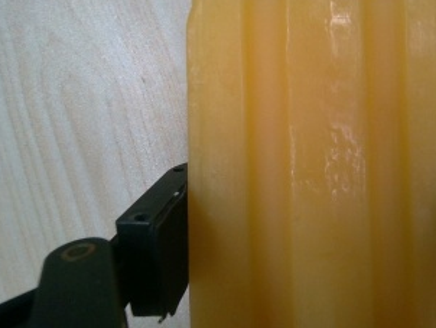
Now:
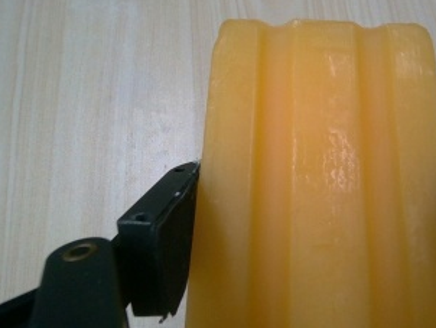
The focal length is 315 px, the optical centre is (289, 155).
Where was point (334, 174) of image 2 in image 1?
moved
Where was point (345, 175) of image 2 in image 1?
moved
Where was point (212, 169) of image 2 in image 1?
moved
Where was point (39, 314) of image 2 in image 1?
on the gripper
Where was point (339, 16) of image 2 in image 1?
out of view
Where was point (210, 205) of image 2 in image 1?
moved
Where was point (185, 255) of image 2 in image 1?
on the gripper
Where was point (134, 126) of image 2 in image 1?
out of view
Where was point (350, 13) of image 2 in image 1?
out of view
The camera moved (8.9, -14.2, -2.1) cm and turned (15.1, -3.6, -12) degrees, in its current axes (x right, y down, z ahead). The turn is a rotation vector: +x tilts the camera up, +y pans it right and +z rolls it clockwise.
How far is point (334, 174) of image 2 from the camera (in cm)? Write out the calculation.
Match in image 1: it moved, so can't triangulate
Depth ≈ 8.1 cm
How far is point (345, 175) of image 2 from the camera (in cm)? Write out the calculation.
Match in image 1: it moved, so can't triangulate
Depth ≈ 8.1 cm
